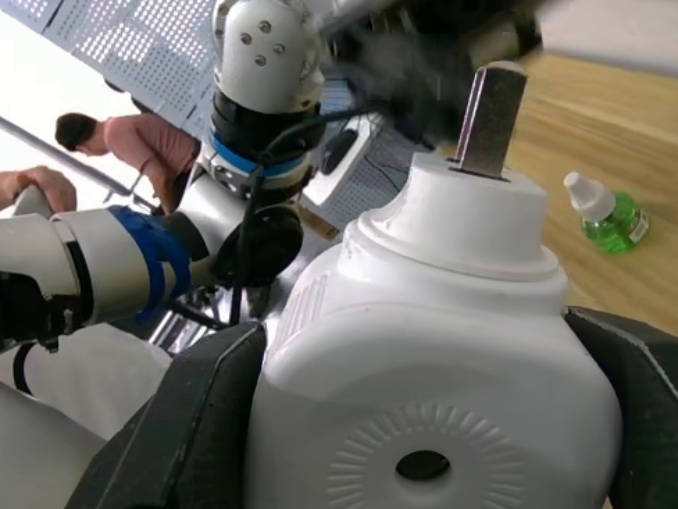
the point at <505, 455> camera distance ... 76 mm
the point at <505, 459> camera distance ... 76 mm
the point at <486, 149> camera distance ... 80 mm
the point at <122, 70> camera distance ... 1155 mm
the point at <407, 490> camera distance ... 81 mm
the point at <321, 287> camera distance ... 87 mm
